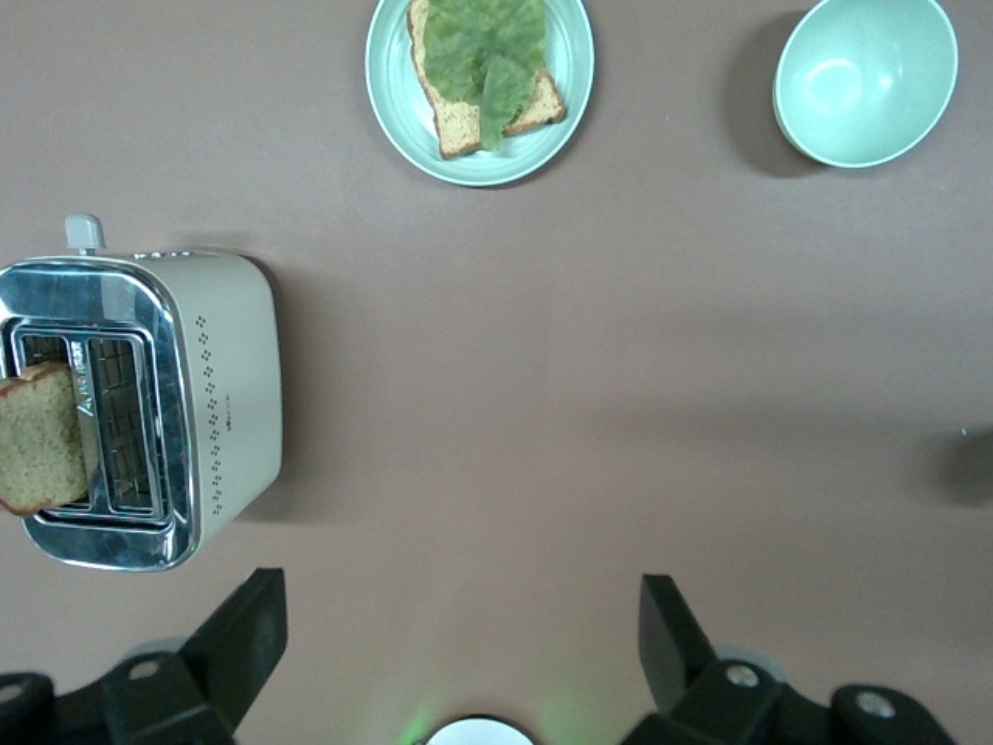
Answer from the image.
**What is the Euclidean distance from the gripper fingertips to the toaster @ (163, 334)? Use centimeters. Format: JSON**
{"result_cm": 37.2}

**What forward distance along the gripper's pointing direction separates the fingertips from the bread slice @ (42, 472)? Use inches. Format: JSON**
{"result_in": 11.1}

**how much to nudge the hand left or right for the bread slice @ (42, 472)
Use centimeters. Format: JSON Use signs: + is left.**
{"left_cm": 33.6}

